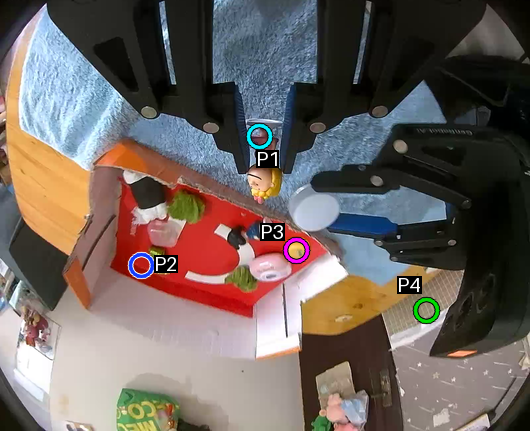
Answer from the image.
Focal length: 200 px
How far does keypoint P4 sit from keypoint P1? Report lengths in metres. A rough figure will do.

1.30

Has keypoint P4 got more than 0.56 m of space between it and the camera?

Yes

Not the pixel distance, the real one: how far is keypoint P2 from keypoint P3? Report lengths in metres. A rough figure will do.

0.24

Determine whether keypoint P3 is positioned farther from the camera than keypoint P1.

Yes

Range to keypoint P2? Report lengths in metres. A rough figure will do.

0.28

